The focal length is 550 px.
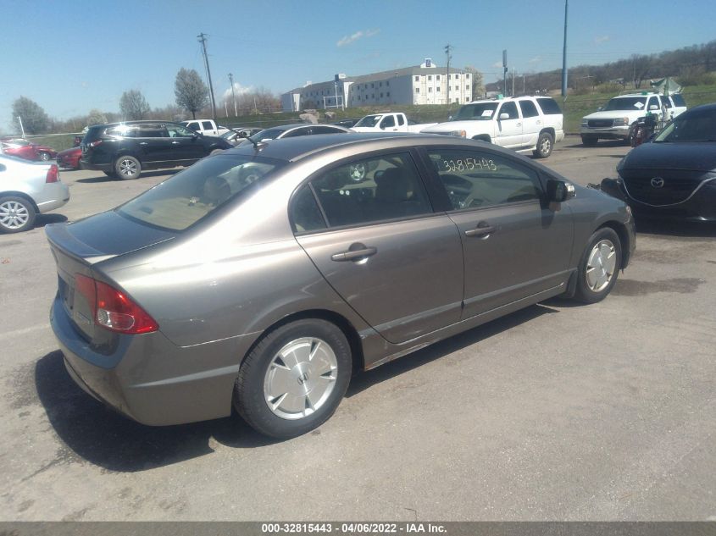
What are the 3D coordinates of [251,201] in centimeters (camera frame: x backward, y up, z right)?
(-304, 37, -59)

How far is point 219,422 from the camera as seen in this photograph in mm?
3424

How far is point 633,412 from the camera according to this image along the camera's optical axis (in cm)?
333

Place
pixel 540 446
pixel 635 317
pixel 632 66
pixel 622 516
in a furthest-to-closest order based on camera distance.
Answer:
1. pixel 632 66
2. pixel 635 317
3. pixel 540 446
4. pixel 622 516

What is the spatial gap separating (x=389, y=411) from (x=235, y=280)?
1.34 m

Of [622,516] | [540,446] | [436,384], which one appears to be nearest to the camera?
[622,516]

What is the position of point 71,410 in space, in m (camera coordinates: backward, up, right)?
(-3.57, -0.93, -1.87)

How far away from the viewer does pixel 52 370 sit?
13.6ft

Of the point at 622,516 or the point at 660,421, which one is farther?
the point at 660,421

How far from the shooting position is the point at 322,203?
128 inches

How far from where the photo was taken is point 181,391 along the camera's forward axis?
9.09 feet

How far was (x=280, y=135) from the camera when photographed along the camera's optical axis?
13586mm

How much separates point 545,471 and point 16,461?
2.89m

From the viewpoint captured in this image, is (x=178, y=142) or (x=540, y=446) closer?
(x=540, y=446)

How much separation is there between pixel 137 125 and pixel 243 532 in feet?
58.2

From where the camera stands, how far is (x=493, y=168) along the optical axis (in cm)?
421

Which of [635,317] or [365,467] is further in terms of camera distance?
[635,317]

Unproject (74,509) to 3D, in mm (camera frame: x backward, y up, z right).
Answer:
(-2672, -1179, -1386)

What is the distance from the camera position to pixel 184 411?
2832 millimetres

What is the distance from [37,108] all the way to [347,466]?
270ft

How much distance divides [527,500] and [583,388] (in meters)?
1.25

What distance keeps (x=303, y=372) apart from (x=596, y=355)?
91.4 inches

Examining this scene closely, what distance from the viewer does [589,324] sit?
15.3 feet
